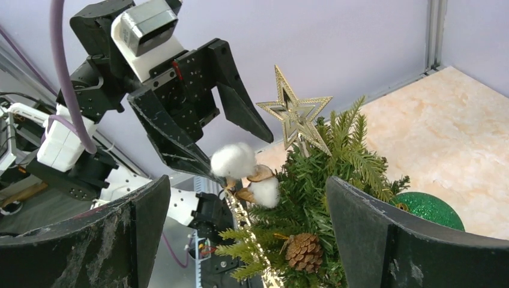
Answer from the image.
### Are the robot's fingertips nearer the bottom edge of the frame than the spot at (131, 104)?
Yes.

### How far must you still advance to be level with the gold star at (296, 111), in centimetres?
9.5 centimetres.

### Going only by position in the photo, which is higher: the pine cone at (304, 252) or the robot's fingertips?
The robot's fingertips.

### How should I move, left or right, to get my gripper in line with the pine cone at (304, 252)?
Right.

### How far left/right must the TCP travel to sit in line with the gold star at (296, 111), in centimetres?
4.2 centimetres right.

